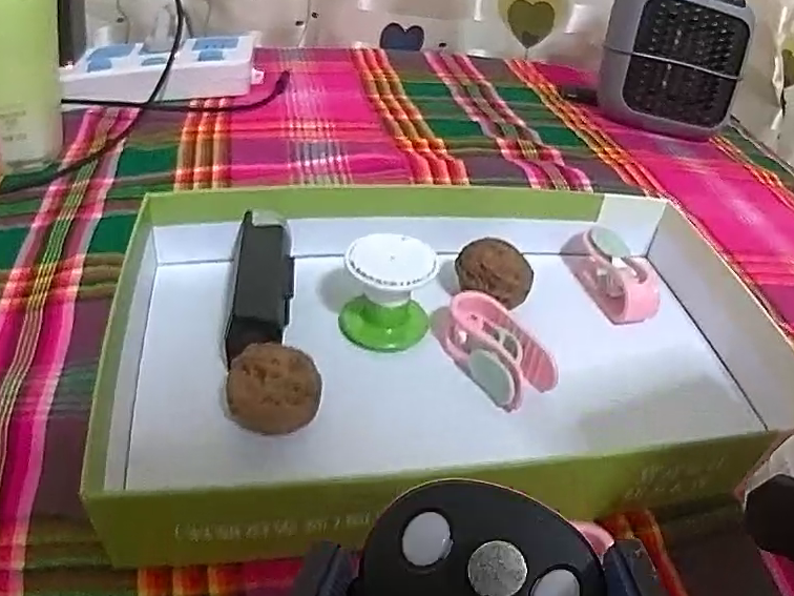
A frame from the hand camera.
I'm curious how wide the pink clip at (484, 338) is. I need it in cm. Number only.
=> 2.7
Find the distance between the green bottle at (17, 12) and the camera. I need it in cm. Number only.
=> 22.8
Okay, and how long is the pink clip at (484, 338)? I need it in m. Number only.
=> 0.041
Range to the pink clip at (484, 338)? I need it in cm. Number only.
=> 22.6
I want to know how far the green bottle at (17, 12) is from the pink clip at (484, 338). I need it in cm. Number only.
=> 29.9
